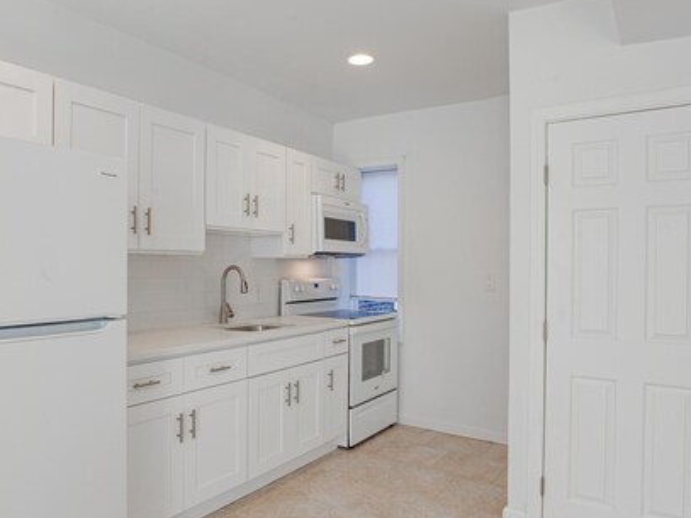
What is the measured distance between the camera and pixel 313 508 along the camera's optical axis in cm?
289

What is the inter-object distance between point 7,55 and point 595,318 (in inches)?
115

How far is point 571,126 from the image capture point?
105 inches

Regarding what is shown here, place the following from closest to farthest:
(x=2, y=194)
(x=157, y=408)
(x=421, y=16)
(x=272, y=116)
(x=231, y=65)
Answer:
(x=2, y=194) < (x=157, y=408) < (x=421, y=16) < (x=231, y=65) < (x=272, y=116)

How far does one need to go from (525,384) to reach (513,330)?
0.88 ft

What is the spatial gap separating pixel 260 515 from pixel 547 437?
4.83 ft

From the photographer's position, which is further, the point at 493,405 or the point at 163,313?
the point at 493,405

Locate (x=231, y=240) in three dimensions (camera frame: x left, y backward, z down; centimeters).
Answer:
(79, -374, -13)

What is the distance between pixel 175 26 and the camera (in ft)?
9.40

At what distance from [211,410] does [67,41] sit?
1.95m

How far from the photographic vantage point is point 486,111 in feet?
13.9

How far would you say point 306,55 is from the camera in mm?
3306

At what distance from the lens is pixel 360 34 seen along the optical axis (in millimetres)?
3046

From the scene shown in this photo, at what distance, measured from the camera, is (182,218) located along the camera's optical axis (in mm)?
2920

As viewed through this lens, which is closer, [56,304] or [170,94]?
[56,304]

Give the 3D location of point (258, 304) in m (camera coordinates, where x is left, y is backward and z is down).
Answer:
(0.64, -3.99, 0.34)

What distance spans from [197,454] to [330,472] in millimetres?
1057

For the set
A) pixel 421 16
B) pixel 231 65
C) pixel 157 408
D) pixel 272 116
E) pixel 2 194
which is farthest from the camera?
pixel 272 116

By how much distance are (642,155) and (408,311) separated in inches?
91.8

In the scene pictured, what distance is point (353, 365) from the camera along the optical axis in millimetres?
3870

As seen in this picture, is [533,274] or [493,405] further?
[493,405]

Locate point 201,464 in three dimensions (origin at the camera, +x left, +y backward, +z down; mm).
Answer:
(710, -2633, 1006)

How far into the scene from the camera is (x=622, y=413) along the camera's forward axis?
8.41ft
